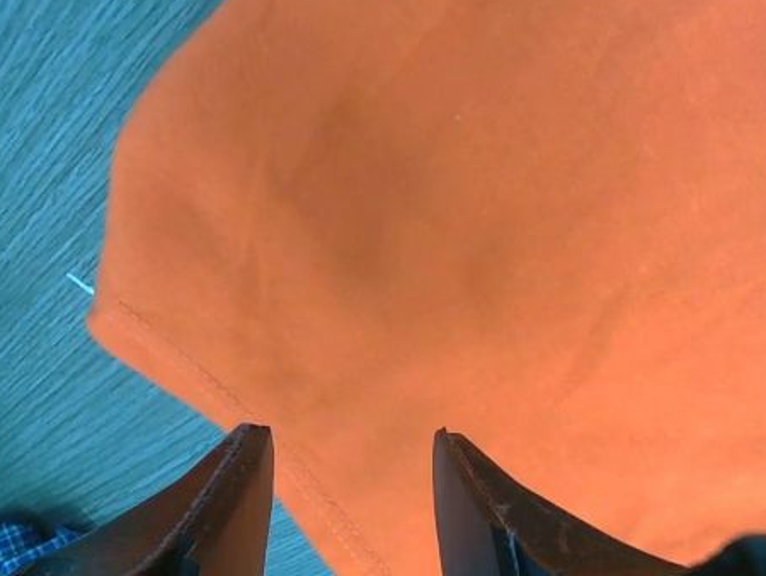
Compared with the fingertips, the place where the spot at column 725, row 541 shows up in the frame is lower.
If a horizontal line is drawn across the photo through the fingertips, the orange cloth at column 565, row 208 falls above it.
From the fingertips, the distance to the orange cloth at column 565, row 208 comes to 7.2 cm.
